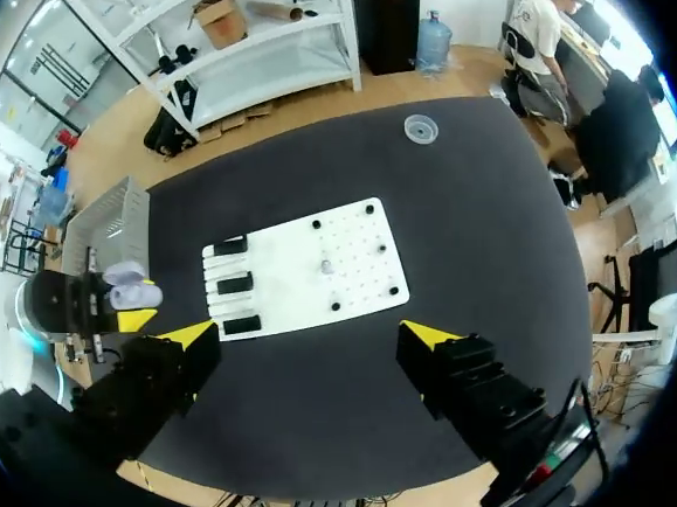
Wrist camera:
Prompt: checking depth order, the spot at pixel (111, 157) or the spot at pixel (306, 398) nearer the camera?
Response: the spot at pixel (306, 398)

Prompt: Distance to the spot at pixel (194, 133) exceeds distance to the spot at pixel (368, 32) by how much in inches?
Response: 10.1 inches

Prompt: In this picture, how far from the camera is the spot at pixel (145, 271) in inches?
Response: 14.7 inches

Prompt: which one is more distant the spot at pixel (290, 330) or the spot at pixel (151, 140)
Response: the spot at pixel (151, 140)

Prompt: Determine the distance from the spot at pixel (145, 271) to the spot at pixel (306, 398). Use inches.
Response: 14.9 inches

